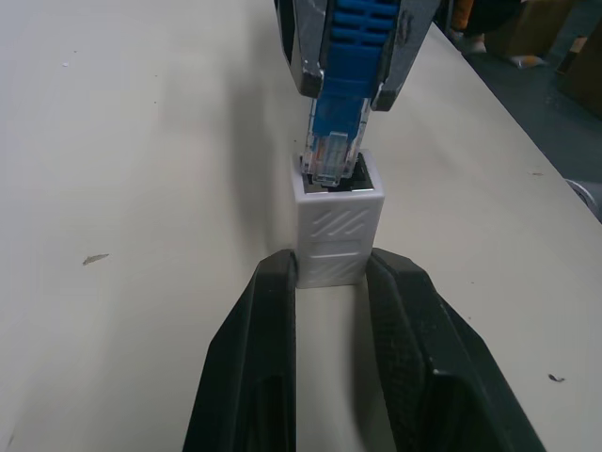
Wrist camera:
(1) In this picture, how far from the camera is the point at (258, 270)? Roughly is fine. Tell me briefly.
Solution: 84 millimetres from the camera.
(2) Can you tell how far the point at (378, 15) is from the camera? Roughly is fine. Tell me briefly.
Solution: Approximately 70 millimetres.
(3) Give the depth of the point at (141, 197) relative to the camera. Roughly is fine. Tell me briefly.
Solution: The camera is 121 millimetres from the point at (141, 197).
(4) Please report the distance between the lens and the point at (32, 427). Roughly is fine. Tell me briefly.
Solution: Roughly 77 millimetres.
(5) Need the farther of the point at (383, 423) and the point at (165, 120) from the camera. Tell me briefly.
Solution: It would be the point at (165, 120).
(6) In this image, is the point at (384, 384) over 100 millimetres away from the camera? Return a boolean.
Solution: false
